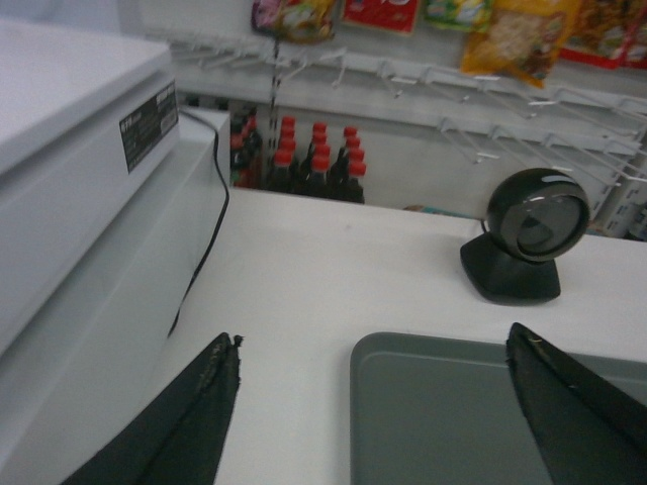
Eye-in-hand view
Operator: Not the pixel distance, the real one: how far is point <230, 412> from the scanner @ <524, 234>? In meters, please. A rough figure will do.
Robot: 0.39 meters
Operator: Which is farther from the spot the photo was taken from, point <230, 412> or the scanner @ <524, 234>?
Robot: the scanner @ <524, 234>
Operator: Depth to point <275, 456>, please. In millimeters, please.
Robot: 267 millimeters
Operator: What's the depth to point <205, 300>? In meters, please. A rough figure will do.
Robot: 0.38 meters
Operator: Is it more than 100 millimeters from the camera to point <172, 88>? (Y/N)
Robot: Y
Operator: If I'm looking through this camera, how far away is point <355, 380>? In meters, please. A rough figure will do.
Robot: 0.31 meters
